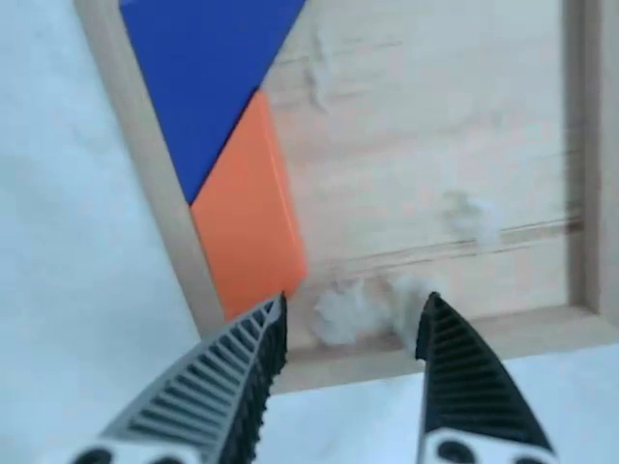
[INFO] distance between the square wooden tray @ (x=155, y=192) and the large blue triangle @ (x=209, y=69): 3.4 cm
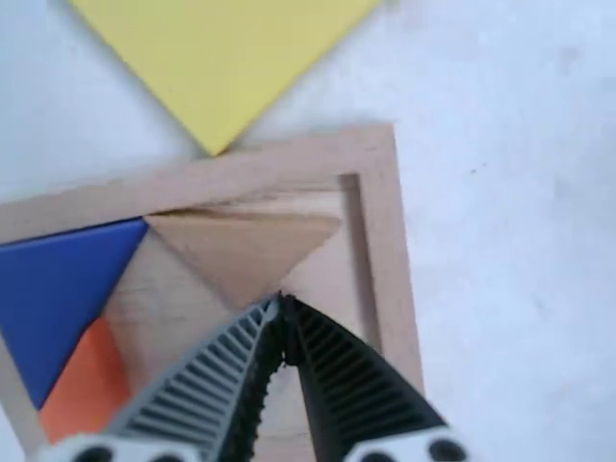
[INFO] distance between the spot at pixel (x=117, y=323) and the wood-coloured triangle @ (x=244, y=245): 4.4 cm
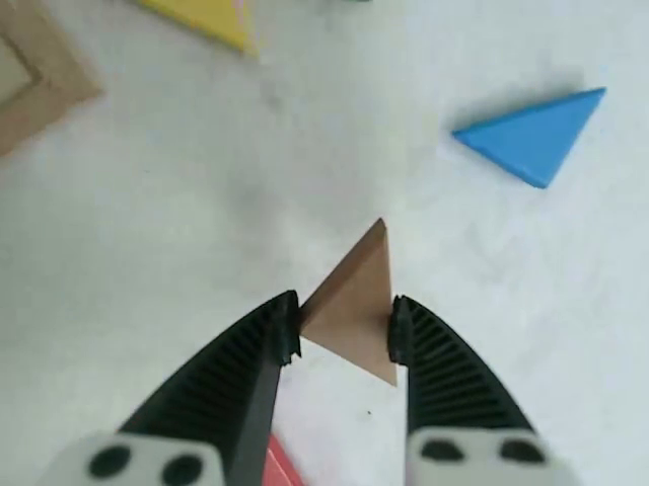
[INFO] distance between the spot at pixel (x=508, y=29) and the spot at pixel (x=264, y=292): 12.2 cm
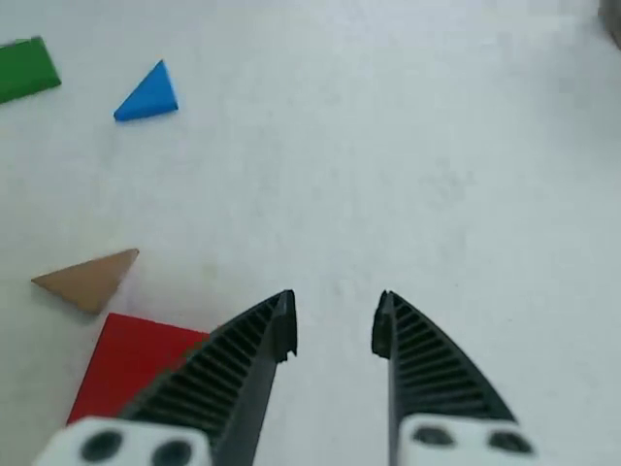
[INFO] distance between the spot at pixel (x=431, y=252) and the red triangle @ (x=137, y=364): 15.3 cm
